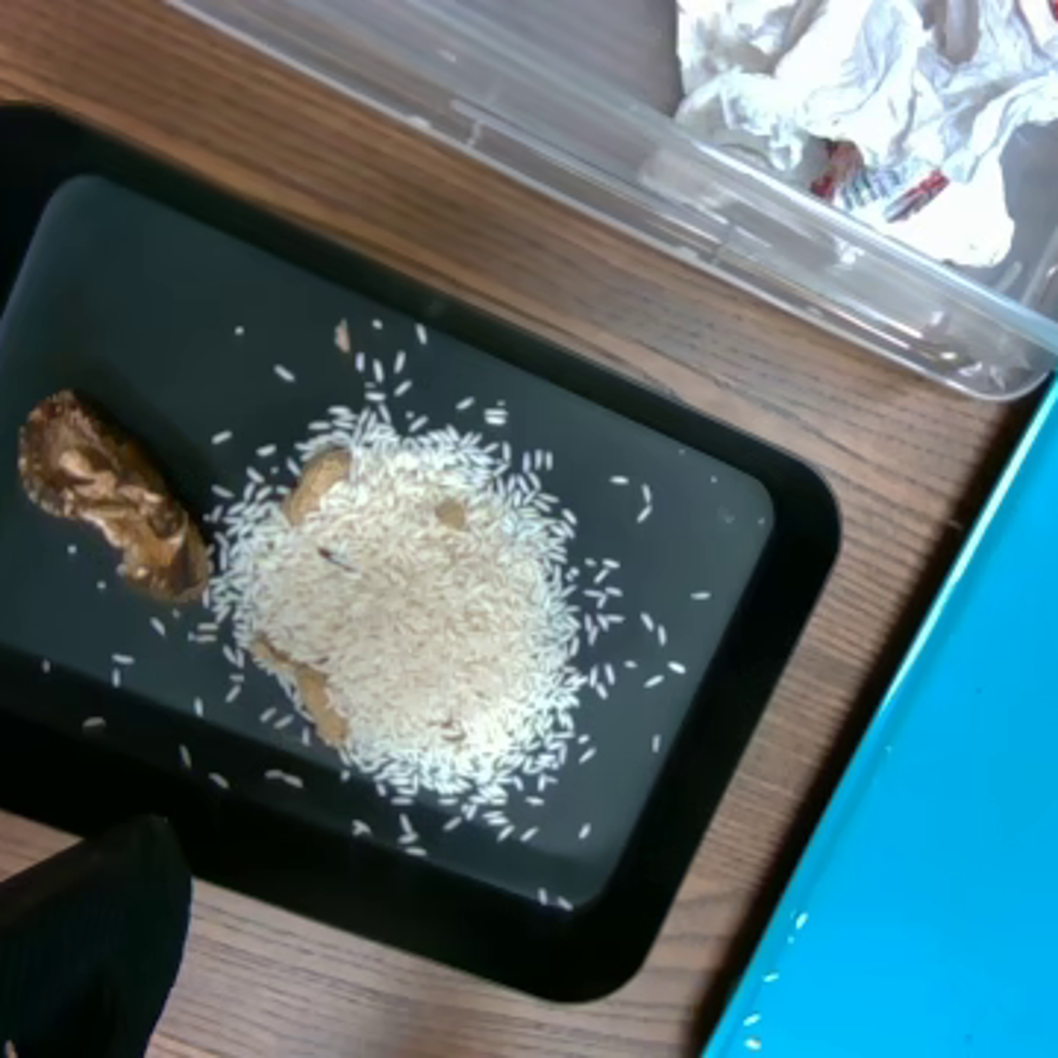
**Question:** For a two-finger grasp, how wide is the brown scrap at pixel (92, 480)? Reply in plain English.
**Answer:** Measured across, the brown scrap at pixel (92, 480) comes to 1.0 inches.

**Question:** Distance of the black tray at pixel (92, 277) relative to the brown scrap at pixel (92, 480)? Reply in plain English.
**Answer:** A string stretched from the brown scrap at pixel (92, 480) to the black tray at pixel (92, 277) would measure 2.5 inches.

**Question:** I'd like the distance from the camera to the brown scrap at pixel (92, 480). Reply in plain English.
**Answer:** The brown scrap at pixel (92, 480) lies at roughly 10.7 inches from the camera.

